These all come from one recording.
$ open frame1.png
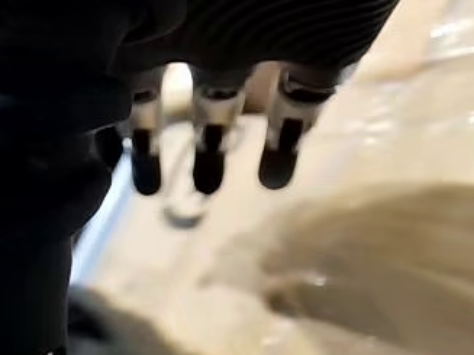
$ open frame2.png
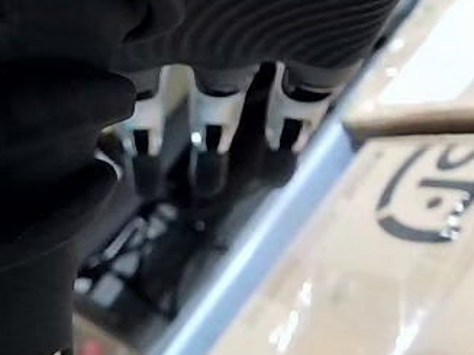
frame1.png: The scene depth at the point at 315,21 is 9.1 cm.
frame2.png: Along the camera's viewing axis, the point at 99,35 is 5.7 cm out.
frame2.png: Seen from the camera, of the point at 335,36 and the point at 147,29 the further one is the point at 335,36.
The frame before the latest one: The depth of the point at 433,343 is 11.0 cm.
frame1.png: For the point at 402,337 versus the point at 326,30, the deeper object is the point at 402,337.
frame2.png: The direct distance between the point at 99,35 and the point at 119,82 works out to 0.8 cm.
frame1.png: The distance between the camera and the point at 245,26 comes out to 9.0 cm.
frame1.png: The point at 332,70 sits 11.0 cm from the camera.
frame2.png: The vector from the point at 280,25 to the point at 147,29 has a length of 2.9 cm.
